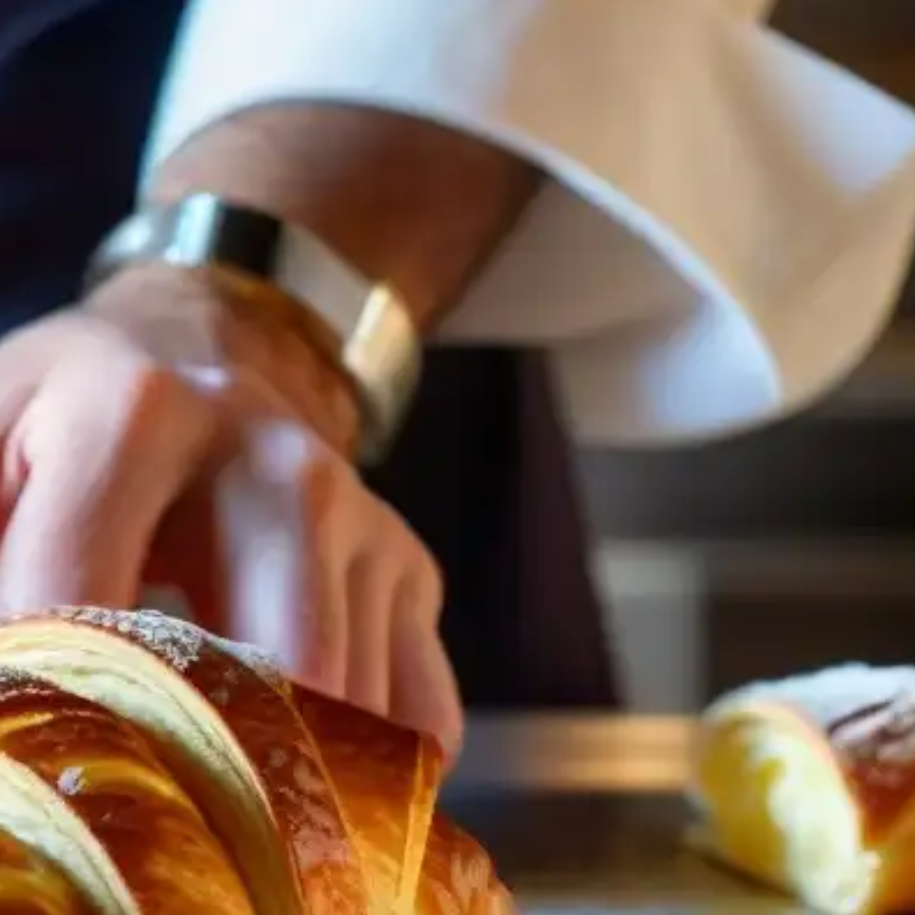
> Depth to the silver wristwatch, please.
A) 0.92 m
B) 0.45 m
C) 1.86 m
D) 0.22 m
A
